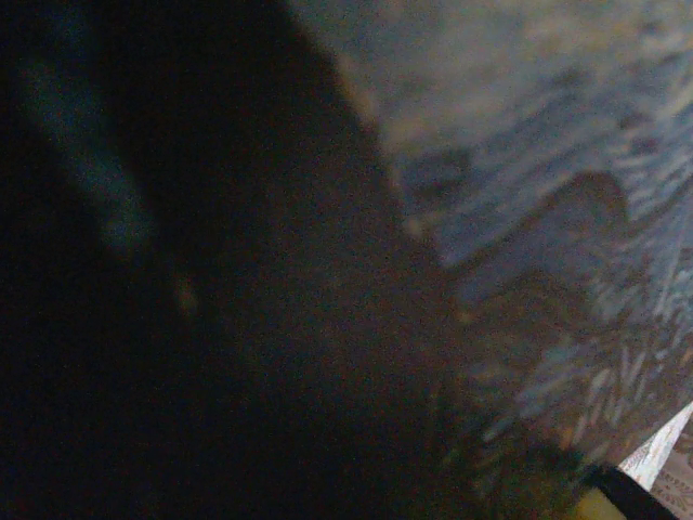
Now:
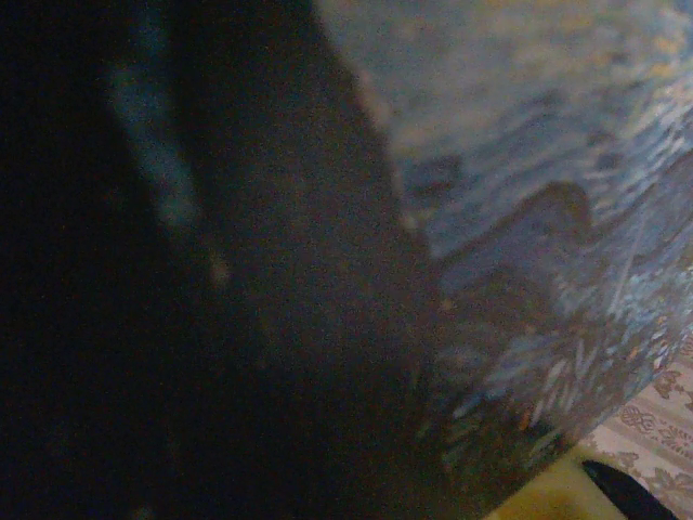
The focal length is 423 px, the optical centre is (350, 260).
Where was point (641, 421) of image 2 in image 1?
out of view
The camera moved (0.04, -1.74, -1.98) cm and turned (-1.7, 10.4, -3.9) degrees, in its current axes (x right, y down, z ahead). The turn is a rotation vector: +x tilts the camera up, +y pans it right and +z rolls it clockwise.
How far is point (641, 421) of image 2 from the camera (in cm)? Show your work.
Match in image 1: out of view, so can't triangulate
Depth by eye ≈ 63.8 cm
